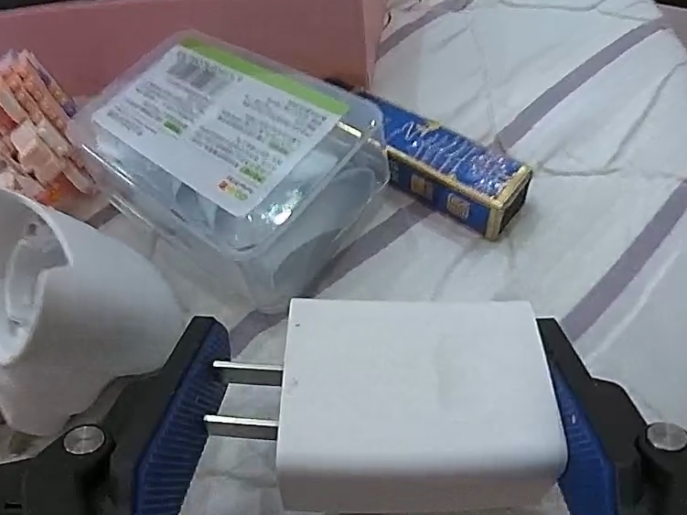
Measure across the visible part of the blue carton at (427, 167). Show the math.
Physical size ≈ 2.4 cm
Opposite edges: (413, 197), (446, 127)
Apparent size = sqrt((446 - 413)^2 + (197 - 127)^2) = 77 px
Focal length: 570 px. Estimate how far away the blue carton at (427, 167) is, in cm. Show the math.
Distance from the camera = focal length * physical size / apparent size = 570 * 2.4 / 77 = 17.8 cm
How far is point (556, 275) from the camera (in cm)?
15.2
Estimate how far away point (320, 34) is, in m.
0.184
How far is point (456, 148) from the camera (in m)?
0.168
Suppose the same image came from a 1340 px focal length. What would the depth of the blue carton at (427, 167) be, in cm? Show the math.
Distance from the camera = focal length * physical size / apparent size = 1340 * 2.4 / 77 = 41.8 cm
